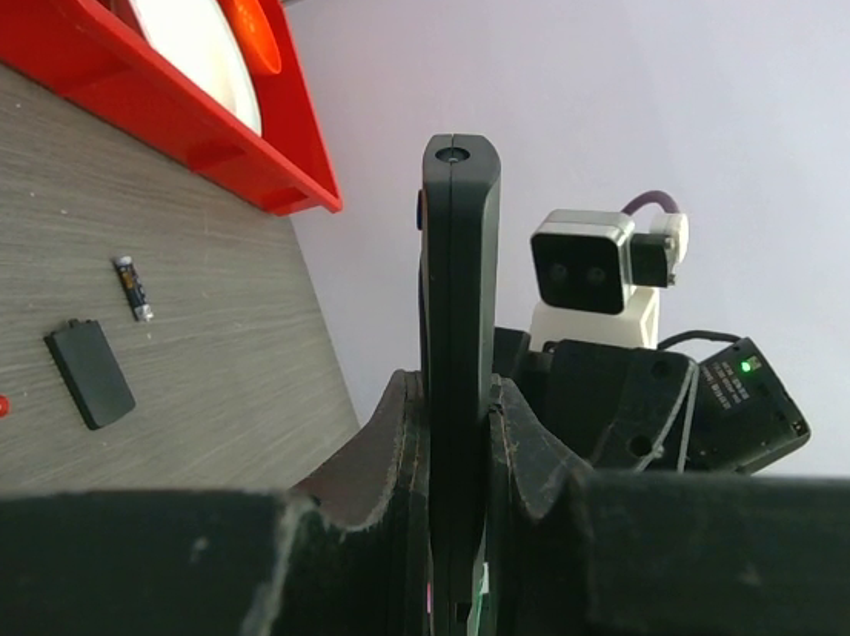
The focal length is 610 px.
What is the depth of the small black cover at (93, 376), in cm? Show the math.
True span: about 5.8 cm
Opposite edges: (67, 324), (115, 420)
Span in pixels = sqrt((115 - 67)^2 + (420 - 324)^2) = 107 px
Distance from the camera = focal length * true span / span in pixels = 610 * 5.8 / 107 = 33.1 cm
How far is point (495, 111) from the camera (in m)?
0.790
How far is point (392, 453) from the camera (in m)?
0.093
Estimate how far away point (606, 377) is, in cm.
24.6
